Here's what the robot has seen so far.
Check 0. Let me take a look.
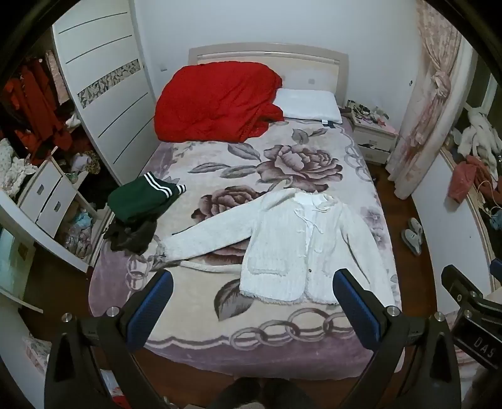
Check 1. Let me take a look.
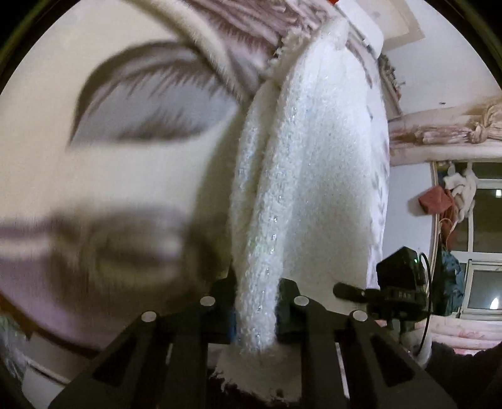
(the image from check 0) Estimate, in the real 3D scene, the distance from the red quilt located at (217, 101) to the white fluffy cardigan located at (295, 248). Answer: 99.3cm.
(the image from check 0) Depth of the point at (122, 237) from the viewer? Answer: 67.8cm.
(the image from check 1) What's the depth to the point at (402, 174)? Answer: 114.3cm.
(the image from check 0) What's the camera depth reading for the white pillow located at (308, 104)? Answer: 124.9cm.
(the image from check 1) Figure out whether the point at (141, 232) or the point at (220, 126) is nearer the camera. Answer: The point at (141, 232).
